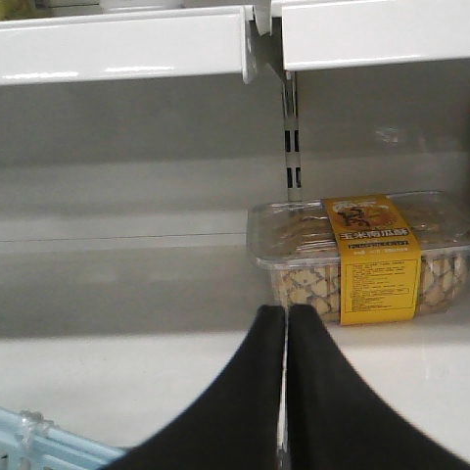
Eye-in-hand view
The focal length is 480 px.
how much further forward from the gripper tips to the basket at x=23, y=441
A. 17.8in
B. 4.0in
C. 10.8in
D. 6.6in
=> B
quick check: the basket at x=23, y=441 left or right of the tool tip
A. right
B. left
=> B
